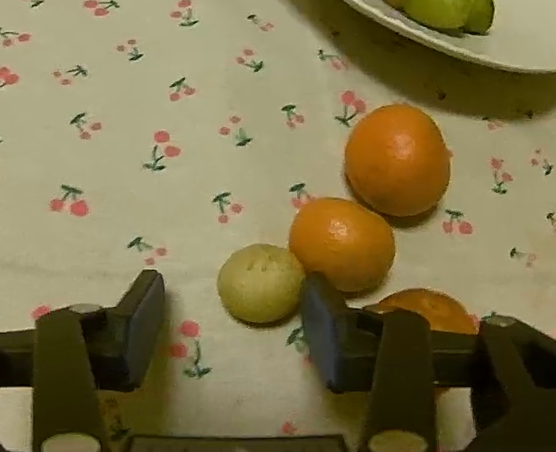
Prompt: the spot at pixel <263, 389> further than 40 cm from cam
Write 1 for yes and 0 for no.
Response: 0

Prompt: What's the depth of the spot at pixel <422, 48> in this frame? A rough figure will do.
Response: The spot at pixel <422, 48> sits about 28 cm away.

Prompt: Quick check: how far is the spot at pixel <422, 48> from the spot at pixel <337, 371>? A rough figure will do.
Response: Roughly 23 cm.

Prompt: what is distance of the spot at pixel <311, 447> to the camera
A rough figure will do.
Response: Depth: 7 cm.

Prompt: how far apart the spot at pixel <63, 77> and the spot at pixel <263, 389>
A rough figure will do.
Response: It comes to 15 cm.

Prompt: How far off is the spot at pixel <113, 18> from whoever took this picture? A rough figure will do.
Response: Its depth is about 24 cm.

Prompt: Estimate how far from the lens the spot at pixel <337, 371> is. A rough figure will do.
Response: Around 11 cm.

